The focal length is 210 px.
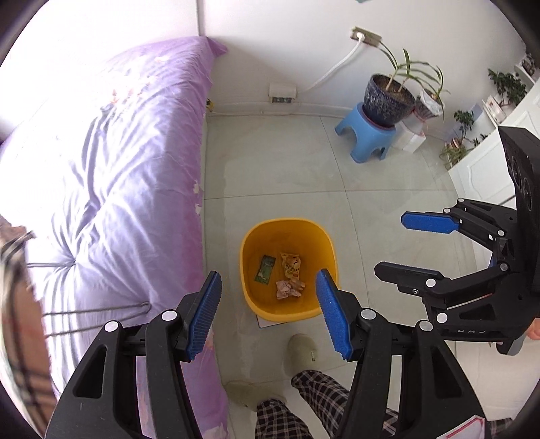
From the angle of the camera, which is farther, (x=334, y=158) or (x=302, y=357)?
(x=334, y=158)

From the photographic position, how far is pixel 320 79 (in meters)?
0.866

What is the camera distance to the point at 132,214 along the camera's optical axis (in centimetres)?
31.0

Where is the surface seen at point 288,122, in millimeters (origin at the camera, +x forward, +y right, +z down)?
(1062, 110, -554)

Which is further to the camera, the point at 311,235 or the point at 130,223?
the point at 311,235

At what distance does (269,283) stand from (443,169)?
1541 mm

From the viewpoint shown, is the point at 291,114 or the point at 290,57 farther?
the point at 291,114

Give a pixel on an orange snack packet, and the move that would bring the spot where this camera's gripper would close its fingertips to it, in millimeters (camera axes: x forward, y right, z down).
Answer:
(291, 264), offset (486, 68, 93)

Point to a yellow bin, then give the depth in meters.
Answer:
[324,243], 0.474 meters

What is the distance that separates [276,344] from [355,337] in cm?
75.1

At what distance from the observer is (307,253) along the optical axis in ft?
1.915

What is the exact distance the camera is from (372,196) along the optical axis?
0.945m

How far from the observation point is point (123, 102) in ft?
1.397

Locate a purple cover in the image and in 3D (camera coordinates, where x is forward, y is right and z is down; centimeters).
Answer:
[101, 189], at (33.7, -36.2, -7.0)

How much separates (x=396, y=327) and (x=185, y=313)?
0.304 feet

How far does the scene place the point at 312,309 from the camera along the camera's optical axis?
40.6 cm

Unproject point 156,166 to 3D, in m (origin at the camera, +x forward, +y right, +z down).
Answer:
(0.346, -0.216, -0.106)

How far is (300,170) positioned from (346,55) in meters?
0.655

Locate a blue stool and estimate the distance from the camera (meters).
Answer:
[370, 133], 0.850 meters

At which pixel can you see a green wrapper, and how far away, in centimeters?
[264, 273], 63.1 centimeters

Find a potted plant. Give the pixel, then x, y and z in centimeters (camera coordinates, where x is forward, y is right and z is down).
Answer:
(388, 98), at (64.8, 50.1, -51.8)

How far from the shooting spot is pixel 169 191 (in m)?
0.353

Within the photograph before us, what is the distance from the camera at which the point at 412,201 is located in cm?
97.2
